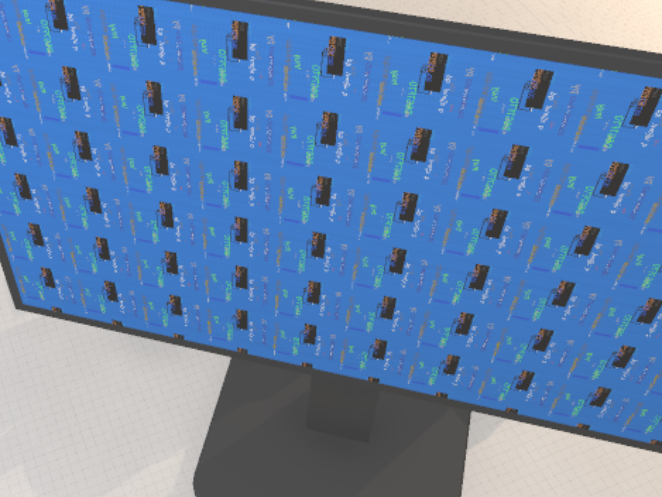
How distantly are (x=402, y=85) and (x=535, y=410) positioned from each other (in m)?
0.310

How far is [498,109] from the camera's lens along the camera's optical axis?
0.487m

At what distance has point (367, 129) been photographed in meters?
0.514

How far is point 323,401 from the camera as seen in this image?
0.767 m

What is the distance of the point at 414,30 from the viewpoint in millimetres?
459

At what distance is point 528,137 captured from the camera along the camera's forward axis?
49.7 cm

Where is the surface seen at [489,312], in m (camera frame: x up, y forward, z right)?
(-0.042, 0.617, 0.102)

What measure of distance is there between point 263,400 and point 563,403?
0.268 metres

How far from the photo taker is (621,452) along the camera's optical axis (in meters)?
0.830

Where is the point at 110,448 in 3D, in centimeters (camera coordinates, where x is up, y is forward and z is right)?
(-17.4, 79.2, -19.1)

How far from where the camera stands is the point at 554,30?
3.947ft

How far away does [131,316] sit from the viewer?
711 mm

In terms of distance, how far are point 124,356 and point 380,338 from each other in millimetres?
297

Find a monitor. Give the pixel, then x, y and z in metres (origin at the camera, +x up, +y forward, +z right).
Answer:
[398,223], at (0.015, 0.568, 0.041)
